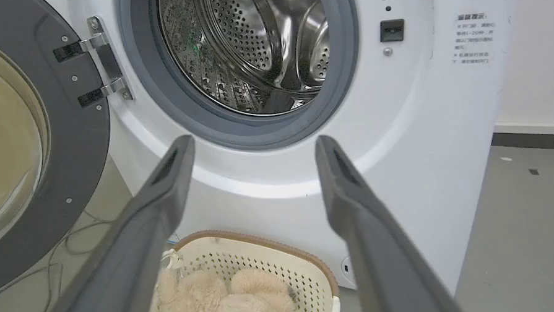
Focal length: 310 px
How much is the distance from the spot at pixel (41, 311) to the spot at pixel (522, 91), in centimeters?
123 centimeters
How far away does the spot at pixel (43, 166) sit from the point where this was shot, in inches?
16 inches
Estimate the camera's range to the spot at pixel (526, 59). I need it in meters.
0.71 meters
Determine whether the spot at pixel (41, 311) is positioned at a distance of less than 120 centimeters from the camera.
yep
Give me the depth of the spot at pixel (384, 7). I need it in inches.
12 inches
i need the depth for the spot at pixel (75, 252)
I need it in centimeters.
80 centimeters
